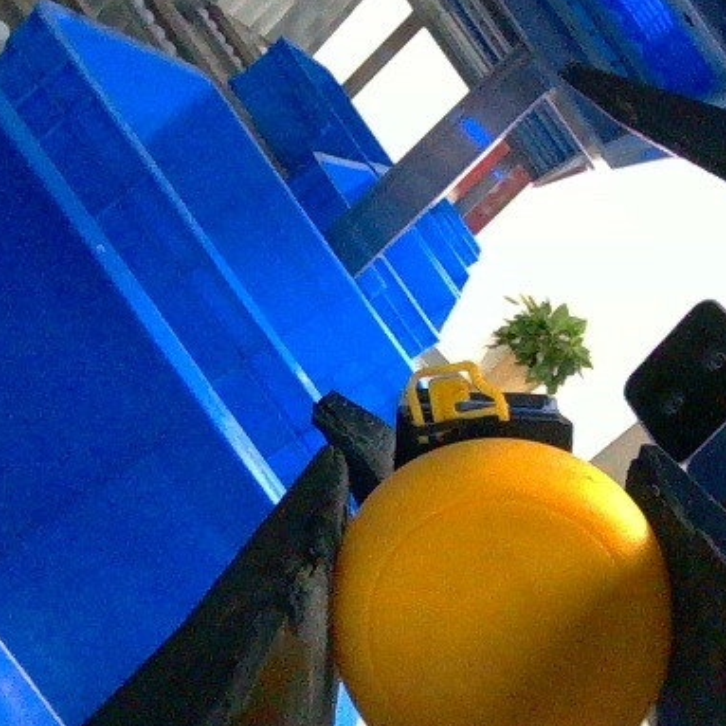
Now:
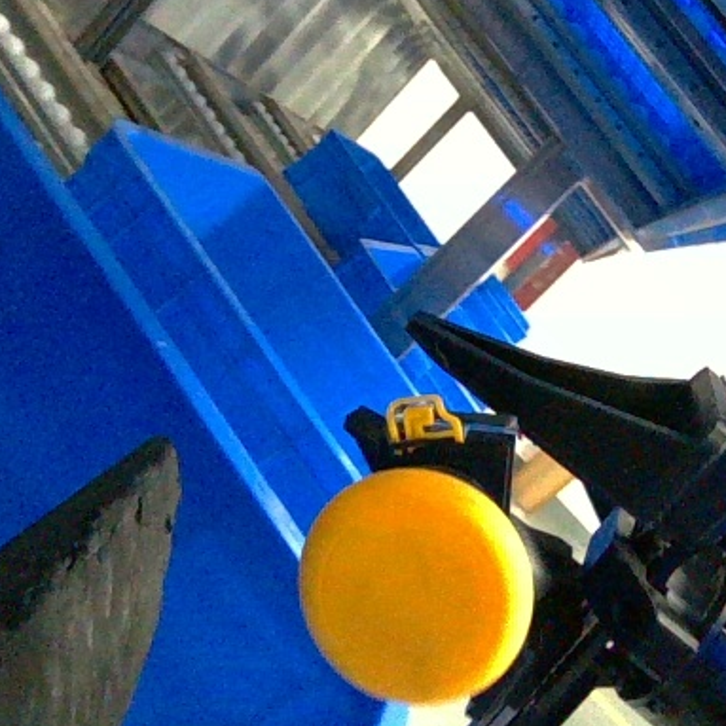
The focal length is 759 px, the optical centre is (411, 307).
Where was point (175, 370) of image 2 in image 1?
[117, 278]
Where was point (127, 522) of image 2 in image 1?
on the gripper
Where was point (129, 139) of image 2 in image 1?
[58, 24]
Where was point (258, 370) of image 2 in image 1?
[210, 283]
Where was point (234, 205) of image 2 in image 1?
[178, 109]
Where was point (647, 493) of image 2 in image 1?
moved
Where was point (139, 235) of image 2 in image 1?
[72, 132]
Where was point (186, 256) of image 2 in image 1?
[127, 157]
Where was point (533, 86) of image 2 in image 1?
out of view
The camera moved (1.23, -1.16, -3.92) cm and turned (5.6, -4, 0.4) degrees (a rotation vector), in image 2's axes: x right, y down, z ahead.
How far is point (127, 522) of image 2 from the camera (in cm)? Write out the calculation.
Same point in image 1: it moves with the camera, so can't triangulate
Estimated depth ≈ 8.4 cm
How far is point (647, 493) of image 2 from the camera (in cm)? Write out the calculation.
Same point in image 1: it moved, so can't triangulate
Estimated depth ≈ 18.0 cm
